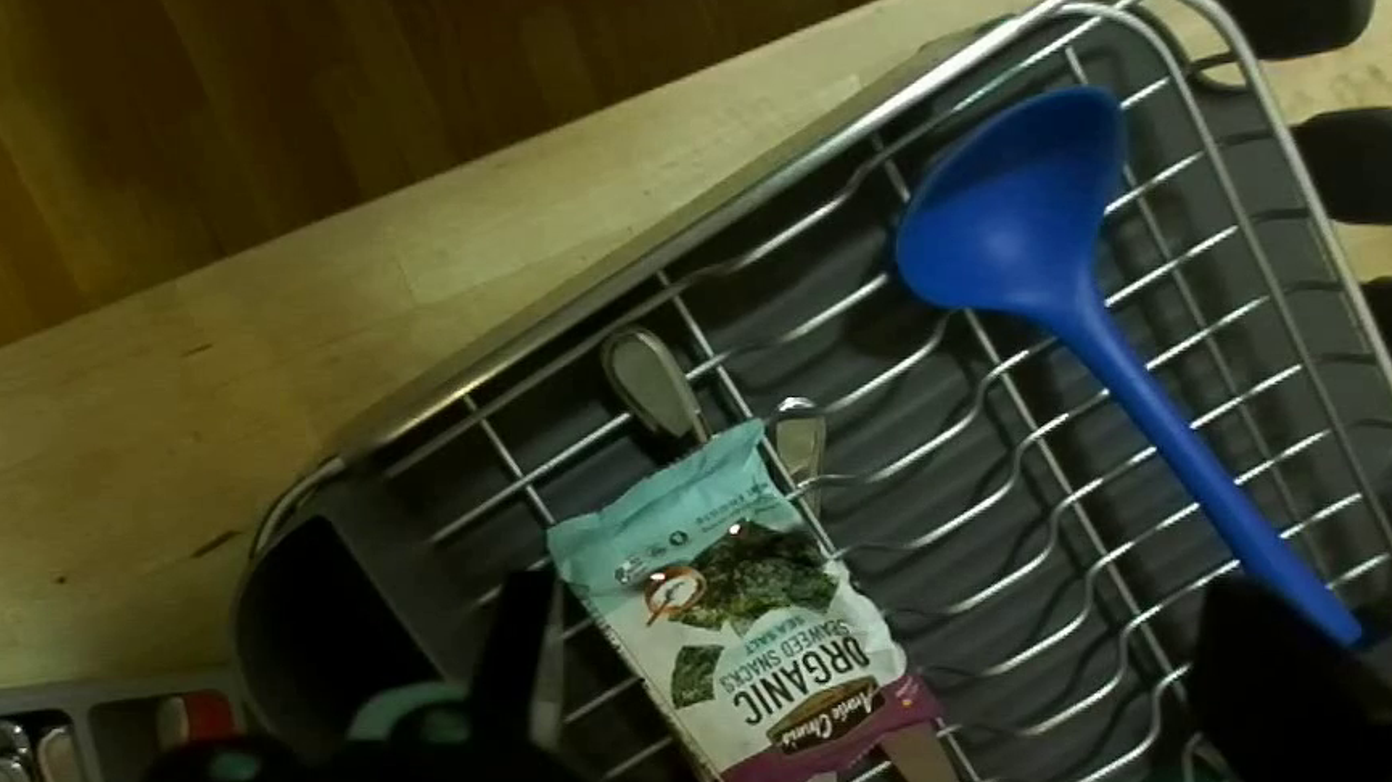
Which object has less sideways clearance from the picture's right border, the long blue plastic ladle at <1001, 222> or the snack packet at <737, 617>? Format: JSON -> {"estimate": "the long blue plastic ladle"}
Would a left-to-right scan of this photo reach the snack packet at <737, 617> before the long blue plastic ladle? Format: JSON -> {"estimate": "yes"}
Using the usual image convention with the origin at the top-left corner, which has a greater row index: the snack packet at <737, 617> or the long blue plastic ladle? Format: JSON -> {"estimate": "the snack packet"}
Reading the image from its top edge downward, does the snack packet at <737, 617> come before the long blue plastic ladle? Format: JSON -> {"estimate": "no"}
